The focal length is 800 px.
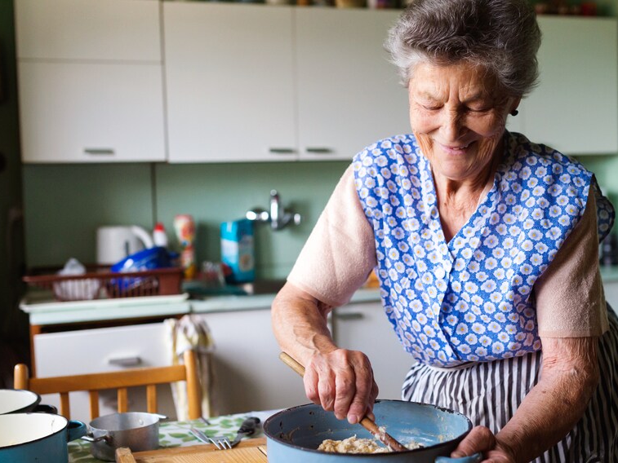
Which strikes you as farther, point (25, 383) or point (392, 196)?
point (25, 383)

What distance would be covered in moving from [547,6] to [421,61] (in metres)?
2.39

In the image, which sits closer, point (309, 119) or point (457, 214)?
point (457, 214)

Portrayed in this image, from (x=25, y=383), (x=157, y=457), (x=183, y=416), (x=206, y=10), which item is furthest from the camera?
(x=206, y=10)

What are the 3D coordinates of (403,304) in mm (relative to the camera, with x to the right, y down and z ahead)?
(157, 121, 1312)

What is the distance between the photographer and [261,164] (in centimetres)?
325

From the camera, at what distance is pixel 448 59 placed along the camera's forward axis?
1.12 meters

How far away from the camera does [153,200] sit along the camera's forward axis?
3151 mm

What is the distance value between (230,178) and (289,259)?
0.42 meters

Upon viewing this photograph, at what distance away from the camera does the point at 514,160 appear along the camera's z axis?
1.26 m

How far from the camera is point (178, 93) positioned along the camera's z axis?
9.30 feet

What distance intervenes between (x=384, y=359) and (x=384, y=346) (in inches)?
1.8

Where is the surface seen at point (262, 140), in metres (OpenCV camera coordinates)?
(-0.17, -0.33, 2.94)

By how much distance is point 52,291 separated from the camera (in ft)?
9.46

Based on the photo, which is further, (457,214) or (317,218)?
(317,218)

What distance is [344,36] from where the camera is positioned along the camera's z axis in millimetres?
2997

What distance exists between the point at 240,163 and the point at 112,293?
0.84 meters

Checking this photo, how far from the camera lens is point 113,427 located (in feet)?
4.33

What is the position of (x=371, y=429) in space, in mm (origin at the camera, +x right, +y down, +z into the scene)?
(80, 251, 1008)

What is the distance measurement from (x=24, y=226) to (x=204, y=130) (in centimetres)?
81

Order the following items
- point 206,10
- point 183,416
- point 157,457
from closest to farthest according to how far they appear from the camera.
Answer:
point 157,457, point 183,416, point 206,10

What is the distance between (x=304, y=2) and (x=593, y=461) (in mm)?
2197

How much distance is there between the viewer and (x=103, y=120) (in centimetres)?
278
